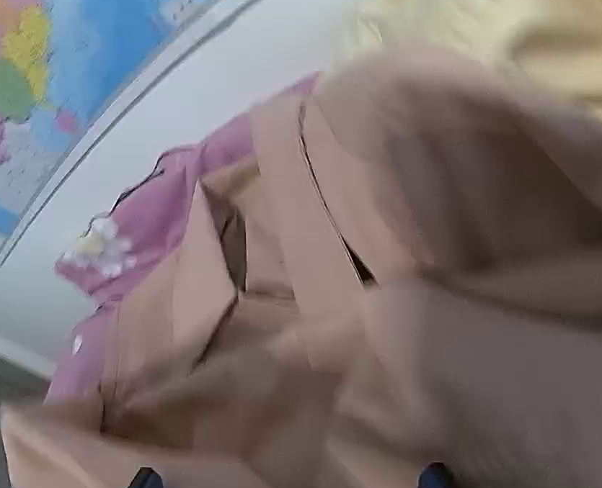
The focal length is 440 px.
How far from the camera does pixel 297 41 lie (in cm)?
33.8

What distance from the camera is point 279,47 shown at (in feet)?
1.14

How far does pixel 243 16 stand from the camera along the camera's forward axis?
0.33m

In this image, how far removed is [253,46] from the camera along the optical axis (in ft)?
1.15

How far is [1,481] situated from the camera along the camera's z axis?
1.02m
